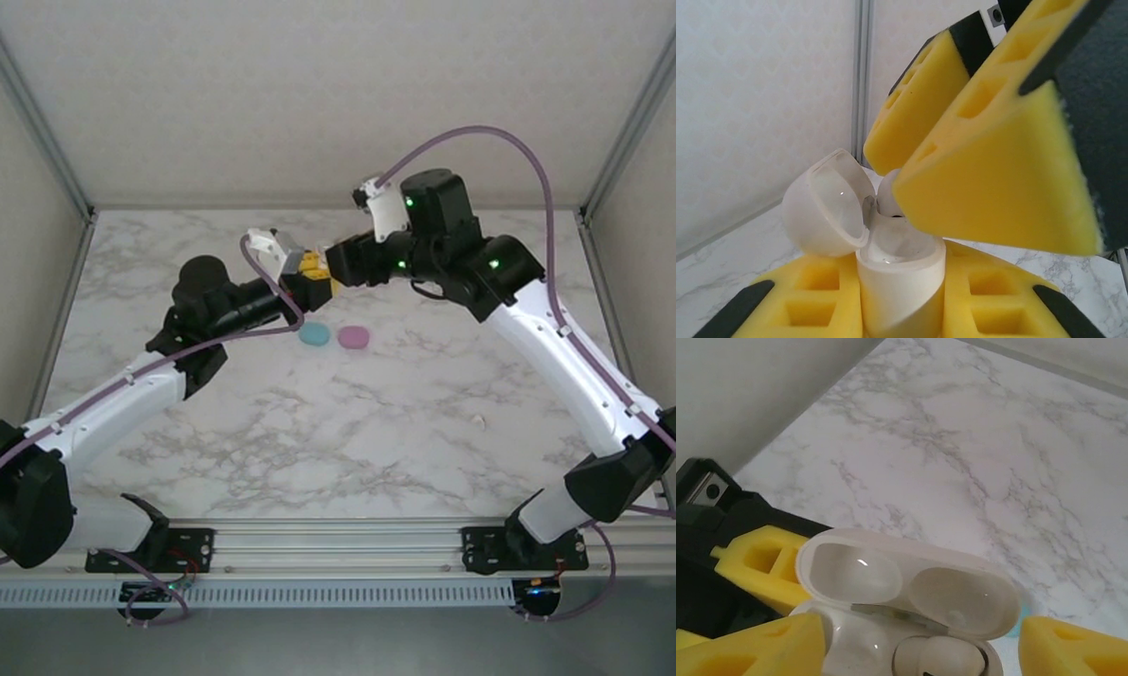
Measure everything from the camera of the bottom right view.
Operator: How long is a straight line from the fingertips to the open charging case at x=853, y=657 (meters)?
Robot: My estimate: 0.020 meters.
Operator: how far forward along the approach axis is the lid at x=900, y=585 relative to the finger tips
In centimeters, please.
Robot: That'd be 0.6 centimeters.
